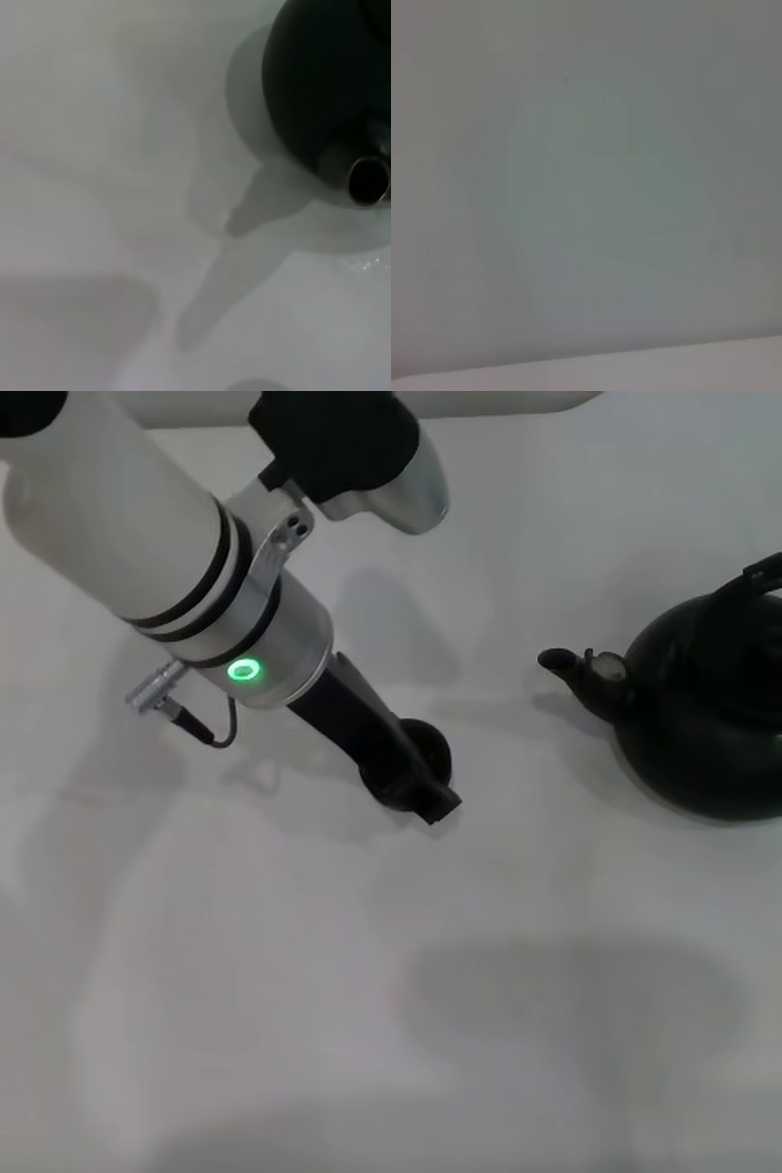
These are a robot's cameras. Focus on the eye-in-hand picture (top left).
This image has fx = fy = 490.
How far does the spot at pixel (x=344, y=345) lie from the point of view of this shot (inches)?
About 8.6in.
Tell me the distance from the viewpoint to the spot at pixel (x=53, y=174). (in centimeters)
About 24.1cm.
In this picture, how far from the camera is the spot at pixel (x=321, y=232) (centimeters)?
About 23.7cm.
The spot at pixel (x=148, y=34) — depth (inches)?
About 11.0in.
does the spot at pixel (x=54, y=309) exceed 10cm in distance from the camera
Yes.
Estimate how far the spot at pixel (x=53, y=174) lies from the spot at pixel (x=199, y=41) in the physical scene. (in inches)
About 4.3in.
